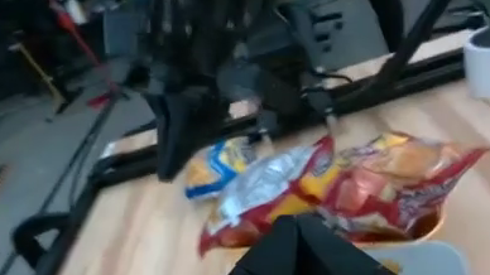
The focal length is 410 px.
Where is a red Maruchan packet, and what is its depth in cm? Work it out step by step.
Position in the image: (400, 172)
Opposite edges: (393, 239), (411, 135)
Size in the image = √((411 − 393)² + (239 − 135)²) = 106 px
Real size ≈ 9.0 cm
Depth = focal length × real size ÷ size in the image = 410 × 9.0 ÷ 106 = 34.8 cm
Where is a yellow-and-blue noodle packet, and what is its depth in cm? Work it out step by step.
Position in the image: (227, 158)
Opposite edges: (186, 194), (247, 139)
Size in the image = √((247 − 186)² + (194 − 139)²) = 82 px
Real size ≈ 12.8 cm
Depth = focal length × real size ÷ size in the image = 410 × 12.8 ÷ 82 = 64.0 cm
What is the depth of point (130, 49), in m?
0.295
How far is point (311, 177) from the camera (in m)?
0.341
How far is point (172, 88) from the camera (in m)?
0.325
